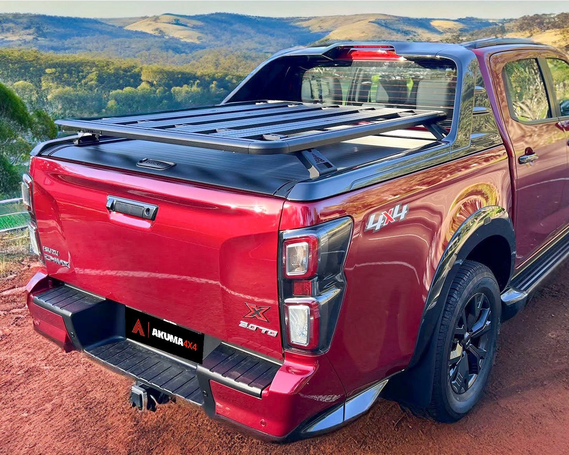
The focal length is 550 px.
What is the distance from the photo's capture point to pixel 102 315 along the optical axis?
2686mm

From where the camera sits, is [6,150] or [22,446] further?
[6,150]

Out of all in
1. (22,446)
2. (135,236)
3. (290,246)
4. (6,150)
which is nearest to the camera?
(290,246)

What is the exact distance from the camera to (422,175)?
246 cm

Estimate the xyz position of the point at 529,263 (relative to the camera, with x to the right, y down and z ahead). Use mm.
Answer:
(1713, 253, 3873)

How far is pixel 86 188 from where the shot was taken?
8.28ft

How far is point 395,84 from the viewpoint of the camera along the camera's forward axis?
3703mm

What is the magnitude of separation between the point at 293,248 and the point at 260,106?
2.00 m

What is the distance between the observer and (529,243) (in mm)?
3740

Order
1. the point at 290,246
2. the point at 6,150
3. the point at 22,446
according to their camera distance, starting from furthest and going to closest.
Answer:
1. the point at 6,150
2. the point at 22,446
3. the point at 290,246

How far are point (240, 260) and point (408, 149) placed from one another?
1156mm

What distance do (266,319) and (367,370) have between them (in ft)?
1.74

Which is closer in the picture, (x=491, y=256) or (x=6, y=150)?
(x=491, y=256)

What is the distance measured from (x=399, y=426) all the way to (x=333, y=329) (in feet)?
4.16

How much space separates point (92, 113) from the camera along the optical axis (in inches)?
1868

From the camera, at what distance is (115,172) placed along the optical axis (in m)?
2.44

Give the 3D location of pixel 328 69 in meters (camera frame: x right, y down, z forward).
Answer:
(0.32, -1.16, 4.06)

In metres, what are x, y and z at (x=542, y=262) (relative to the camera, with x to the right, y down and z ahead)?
(1.88, 0.26, 4.03)

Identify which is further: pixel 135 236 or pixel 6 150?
pixel 6 150

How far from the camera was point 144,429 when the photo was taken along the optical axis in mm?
3016

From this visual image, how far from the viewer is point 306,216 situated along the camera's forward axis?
1.93 meters

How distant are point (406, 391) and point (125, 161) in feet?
5.72

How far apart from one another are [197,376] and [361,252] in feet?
2.67
